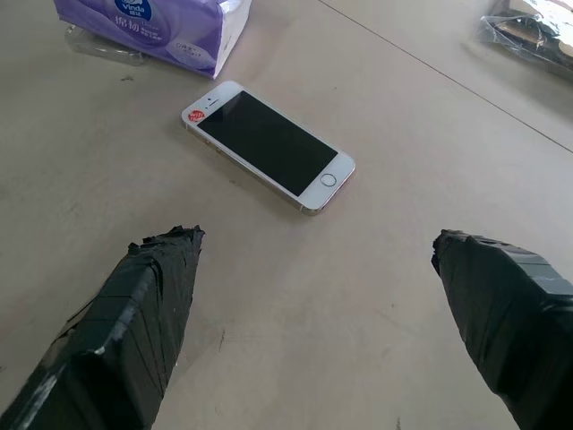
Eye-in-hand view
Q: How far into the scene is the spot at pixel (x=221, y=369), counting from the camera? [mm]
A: 176 mm
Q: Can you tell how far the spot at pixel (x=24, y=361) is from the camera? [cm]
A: 16.9 cm
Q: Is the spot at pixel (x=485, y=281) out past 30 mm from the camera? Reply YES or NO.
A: YES
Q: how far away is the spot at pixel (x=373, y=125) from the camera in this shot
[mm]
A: 274 mm
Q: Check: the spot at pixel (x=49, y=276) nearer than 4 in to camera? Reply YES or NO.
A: NO
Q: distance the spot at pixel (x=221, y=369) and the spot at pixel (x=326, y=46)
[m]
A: 0.279 m
